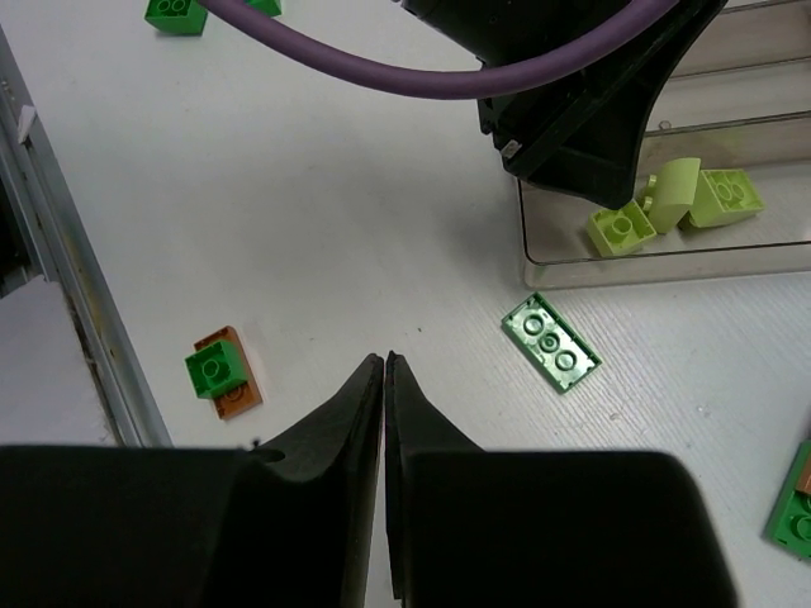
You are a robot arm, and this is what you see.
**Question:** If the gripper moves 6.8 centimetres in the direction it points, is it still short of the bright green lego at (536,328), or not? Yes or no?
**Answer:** yes

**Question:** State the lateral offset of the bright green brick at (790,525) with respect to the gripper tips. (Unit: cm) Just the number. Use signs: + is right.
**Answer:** 22.8

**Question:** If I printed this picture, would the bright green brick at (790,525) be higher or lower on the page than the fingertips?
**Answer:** lower

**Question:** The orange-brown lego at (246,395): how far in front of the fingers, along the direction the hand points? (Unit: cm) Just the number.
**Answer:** 10.1

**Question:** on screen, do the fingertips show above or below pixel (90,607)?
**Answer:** above

